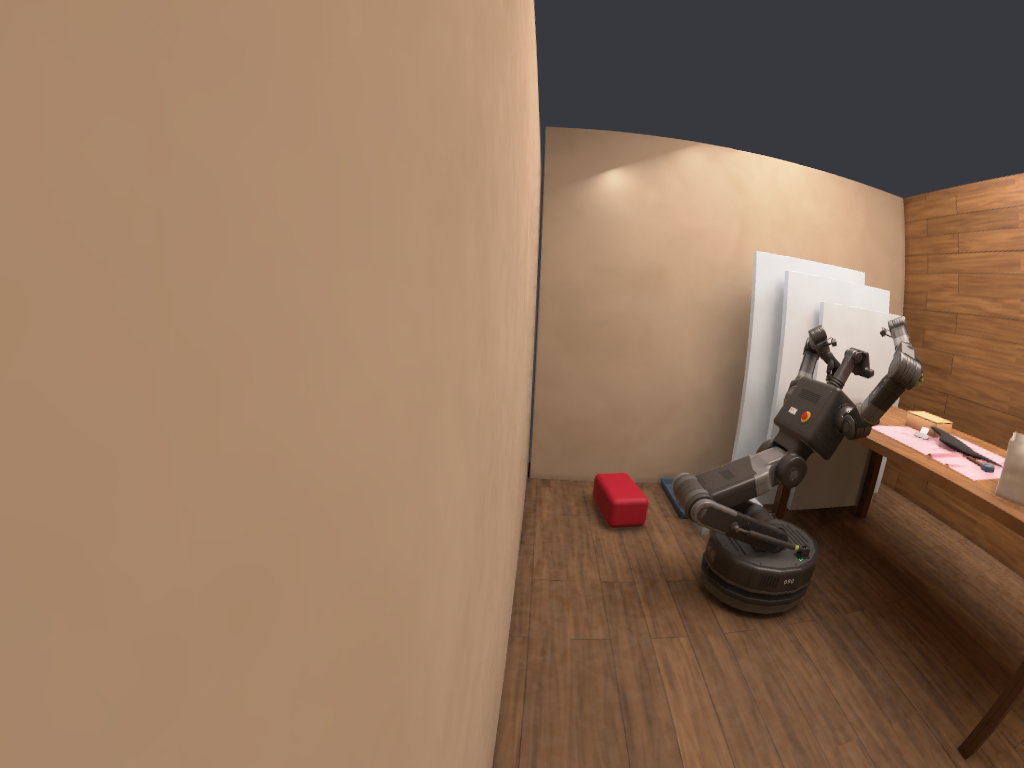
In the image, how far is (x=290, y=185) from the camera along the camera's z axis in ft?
0.244

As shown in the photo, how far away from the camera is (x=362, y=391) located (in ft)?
0.405

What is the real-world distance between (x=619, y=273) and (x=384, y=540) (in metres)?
2.631

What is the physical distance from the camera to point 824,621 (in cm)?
128.3

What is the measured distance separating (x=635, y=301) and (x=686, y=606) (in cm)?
177.9

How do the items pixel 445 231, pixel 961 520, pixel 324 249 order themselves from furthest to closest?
pixel 961 520 → pixel 445 231 → pixel 324 249

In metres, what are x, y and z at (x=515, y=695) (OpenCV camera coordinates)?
(0.011, 0.960, 1.106)

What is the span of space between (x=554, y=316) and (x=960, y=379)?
2.889 m

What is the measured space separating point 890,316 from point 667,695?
242.9cm

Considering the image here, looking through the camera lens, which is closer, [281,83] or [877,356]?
[281,83]

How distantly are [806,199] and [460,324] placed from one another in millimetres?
3191

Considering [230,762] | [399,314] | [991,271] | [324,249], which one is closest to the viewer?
[230,762]

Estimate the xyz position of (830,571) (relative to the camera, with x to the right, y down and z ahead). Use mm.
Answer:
(1577, 928, 1614)

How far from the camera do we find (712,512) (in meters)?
1.407

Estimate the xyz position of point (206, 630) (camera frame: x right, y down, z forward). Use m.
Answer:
(-0.051, 0.041, 0.052)

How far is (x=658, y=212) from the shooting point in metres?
2.477

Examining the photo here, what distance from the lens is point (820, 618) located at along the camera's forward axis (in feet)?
4.288

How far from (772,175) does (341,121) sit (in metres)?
3.190

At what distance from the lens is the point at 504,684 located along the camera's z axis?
3.780ft

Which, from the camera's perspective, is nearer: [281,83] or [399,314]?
[281,83]

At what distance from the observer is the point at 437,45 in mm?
154

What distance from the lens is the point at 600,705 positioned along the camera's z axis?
1.059 metres

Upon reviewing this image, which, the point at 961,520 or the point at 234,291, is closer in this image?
the point at 234,291
